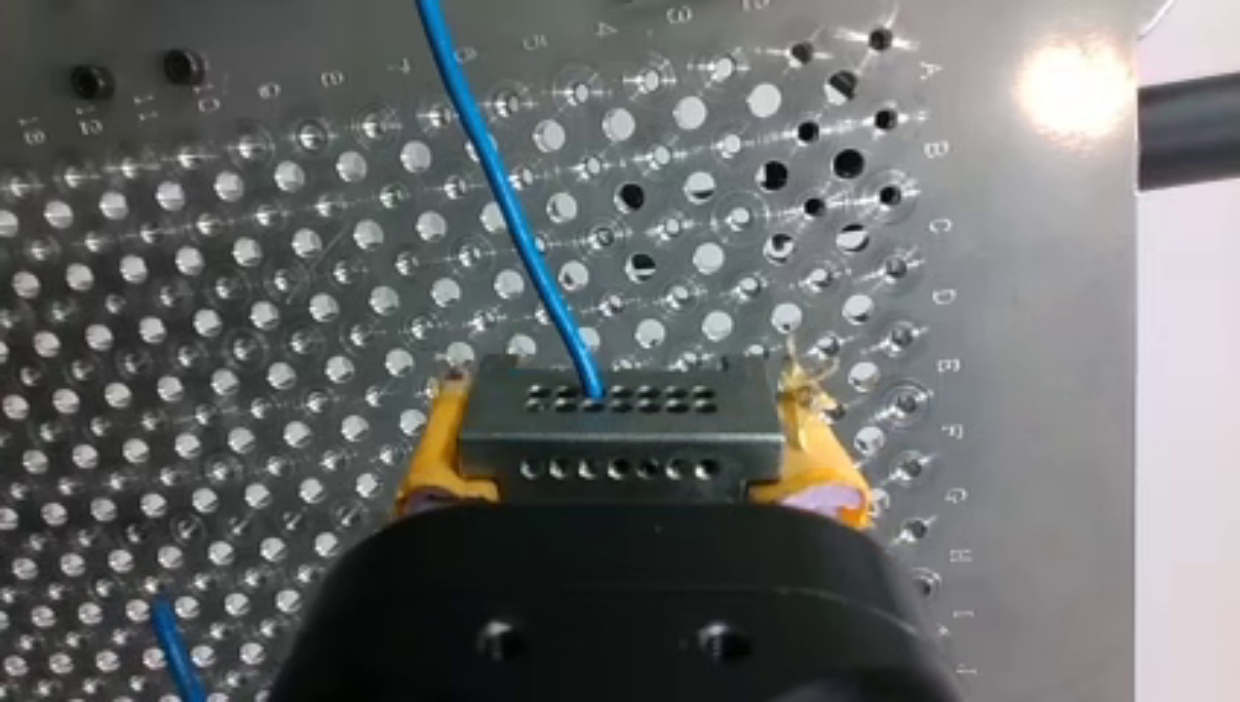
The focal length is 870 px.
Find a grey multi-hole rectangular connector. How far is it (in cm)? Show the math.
Position in the image: (677, 440)
Edge pixels: (463, 429), (779, 429)
Apparent size = 779 − 463 = 316 px
True size ≈ 4.2 cm
Distance from the camera = focal length × true size / apparent size = 870 × 4.2 / 316 = 11.6 cm
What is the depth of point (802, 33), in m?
0.229
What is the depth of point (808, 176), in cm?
24.0
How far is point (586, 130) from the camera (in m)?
0.245
